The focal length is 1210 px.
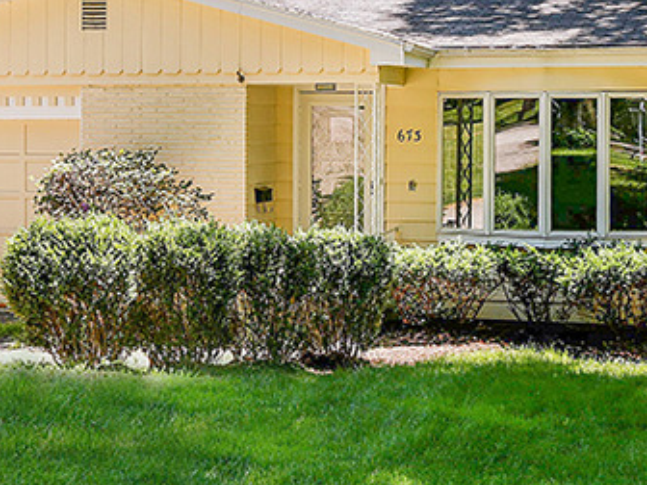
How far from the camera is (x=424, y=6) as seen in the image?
1533 centimetres

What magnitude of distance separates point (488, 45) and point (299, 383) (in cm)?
544

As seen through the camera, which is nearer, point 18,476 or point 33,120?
point 18,476

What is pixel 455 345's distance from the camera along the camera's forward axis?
1181cm

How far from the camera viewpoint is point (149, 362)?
33.9 ft

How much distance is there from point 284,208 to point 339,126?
1307mm

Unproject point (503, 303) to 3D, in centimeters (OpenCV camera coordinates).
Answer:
(196, 66, 1318)

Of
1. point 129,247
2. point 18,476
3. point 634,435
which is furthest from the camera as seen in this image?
point 129,247

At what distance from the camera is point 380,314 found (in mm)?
10095

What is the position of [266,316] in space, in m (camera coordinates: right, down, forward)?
(-0.46, 0.61, 9.93)

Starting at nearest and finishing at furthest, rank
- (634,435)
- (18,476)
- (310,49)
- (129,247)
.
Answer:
(18,476)
(634,435)
(129,247)
(310,49)

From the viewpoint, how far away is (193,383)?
8.71m

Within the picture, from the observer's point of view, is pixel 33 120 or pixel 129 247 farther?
pixel 33 120

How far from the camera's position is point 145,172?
1260 cm

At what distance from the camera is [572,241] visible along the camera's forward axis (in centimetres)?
1324

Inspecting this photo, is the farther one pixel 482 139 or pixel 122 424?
pixel 482 139

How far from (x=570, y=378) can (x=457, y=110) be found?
5.14 meters

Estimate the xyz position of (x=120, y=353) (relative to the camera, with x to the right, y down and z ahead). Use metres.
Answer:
(-1.67, 0.91, 9.98)

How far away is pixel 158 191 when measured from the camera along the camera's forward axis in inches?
495

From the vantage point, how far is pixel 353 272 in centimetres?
991

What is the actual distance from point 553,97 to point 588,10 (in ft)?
4.80

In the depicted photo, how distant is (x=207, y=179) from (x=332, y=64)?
1932 mm

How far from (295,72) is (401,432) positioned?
6033 mm
